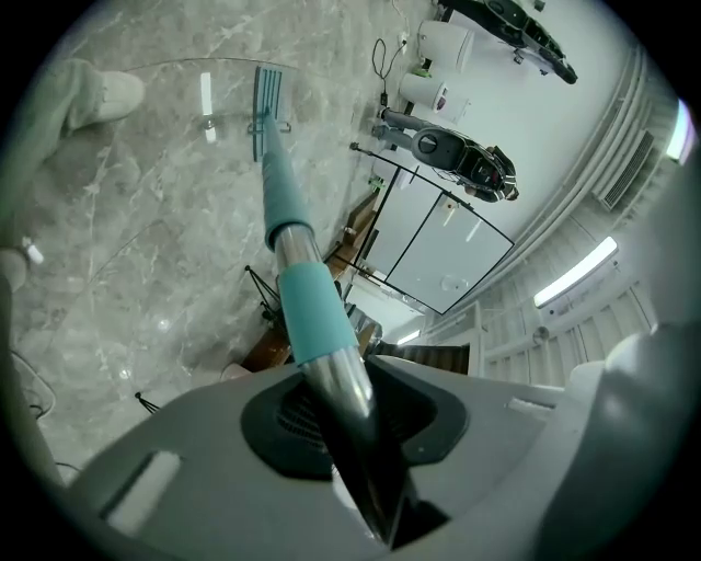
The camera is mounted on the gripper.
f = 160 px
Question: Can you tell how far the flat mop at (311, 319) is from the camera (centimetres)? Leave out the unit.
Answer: 8.4

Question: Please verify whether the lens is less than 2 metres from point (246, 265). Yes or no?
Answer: yes

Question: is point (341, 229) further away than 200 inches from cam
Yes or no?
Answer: no

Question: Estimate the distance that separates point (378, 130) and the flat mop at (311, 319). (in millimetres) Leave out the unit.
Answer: 2017

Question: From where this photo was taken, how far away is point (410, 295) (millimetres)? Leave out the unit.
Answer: 2039

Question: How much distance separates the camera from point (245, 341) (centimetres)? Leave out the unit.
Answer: 118.9

